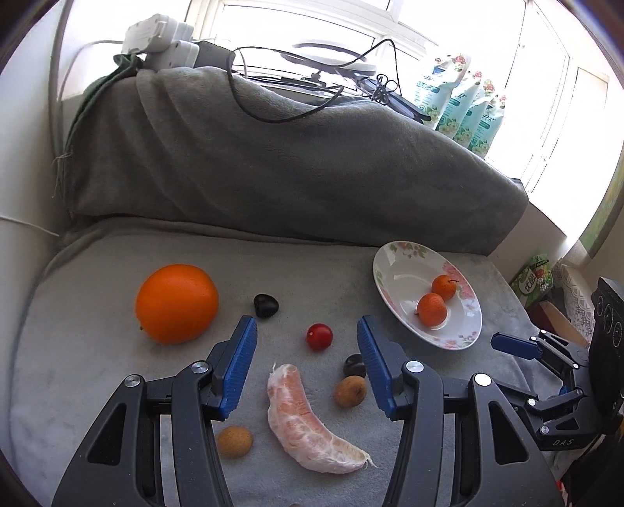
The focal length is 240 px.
The camera sees the spot at pixel (142, 288) at a depth of 0.16 m.
Measured in 3D, the distance from the spot at pixel (423, 355) to the spot at pixel (431, 126) is 0.44 m.
The camera is separated from the spot at pixel (281, 272) by 0.28 m.
Of the spot at pixel (254, 126) and the spot at pixel (423, 355), the one sitting further away is the spot at pixel (423, 355).
